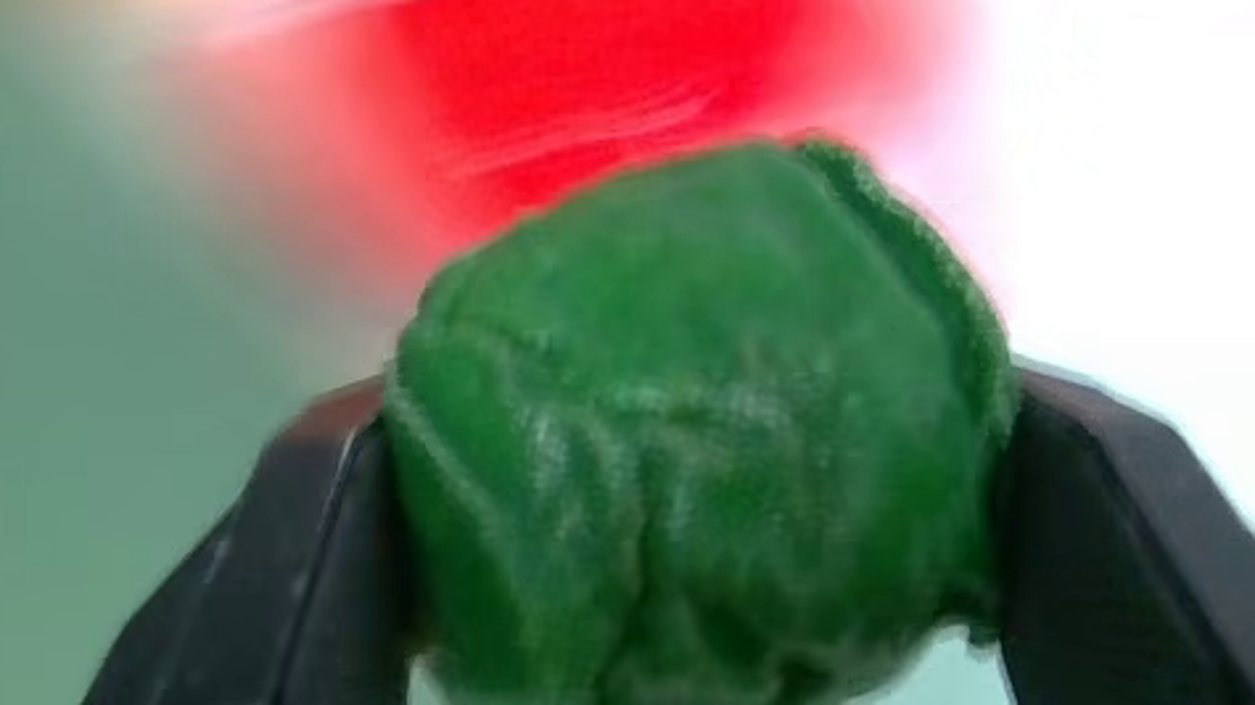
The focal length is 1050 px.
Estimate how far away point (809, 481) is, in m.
0.075
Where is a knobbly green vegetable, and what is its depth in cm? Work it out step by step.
Position in the image: (698, 450)
Endpoints: (423, 623), (990, 305)
Size in the image = sqrt((990 - 423)**2 + (623 - 305)**2) = 650 px
Physical size ~ 5.0 cm
Distance = focal length * physical size / size in the image = 1050 * 5.0 / 650 = 8.1 cm
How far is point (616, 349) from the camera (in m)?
0.077
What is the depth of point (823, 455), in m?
0.075
